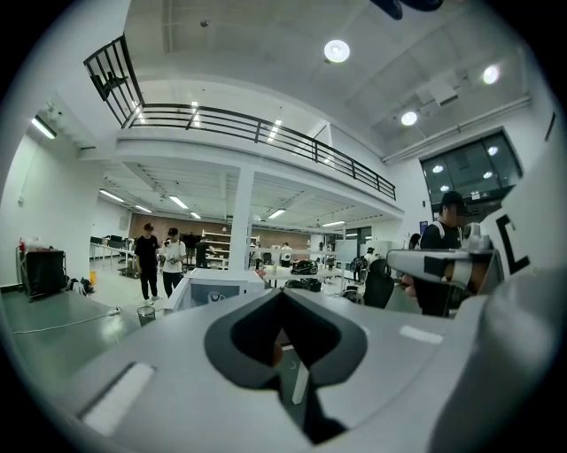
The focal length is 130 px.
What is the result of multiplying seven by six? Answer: Forty-two
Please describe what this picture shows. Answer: The picture shows a fisheye view of a large, bright indoor workspace with an upper level, several people, and a dark gripper in the foreground.
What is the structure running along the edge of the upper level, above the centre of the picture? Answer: A dark railing
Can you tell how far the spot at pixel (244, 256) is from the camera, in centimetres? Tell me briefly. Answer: Roughly 173 cm from the viewpoint.
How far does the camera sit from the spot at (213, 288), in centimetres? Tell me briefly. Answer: Around 67 cm.
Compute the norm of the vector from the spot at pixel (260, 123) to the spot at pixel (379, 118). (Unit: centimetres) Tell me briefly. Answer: Approximately 404 cm.
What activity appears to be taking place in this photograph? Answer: A robotic gripper appears to be positioned over a work surface while people stand nearby in the room.
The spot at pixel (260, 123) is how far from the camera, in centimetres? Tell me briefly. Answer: It's roughly 224 cm from the lens.
